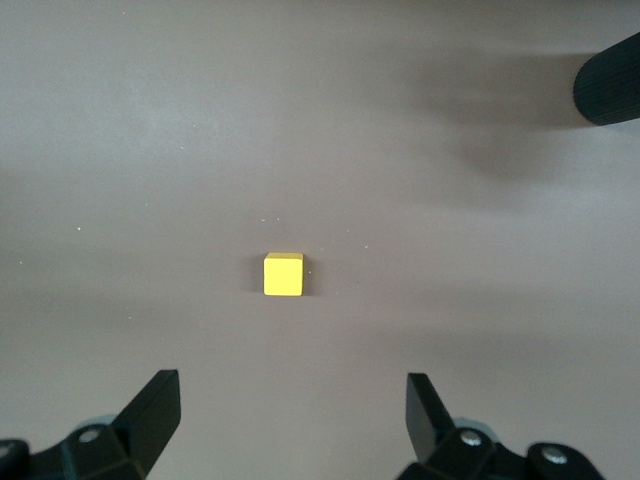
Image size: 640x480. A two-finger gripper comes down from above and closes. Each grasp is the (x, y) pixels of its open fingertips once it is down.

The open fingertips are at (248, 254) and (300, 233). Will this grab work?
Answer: No

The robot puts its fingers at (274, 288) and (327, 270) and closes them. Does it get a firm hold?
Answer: No

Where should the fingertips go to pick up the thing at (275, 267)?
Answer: [[260, 271], [312, 272]]

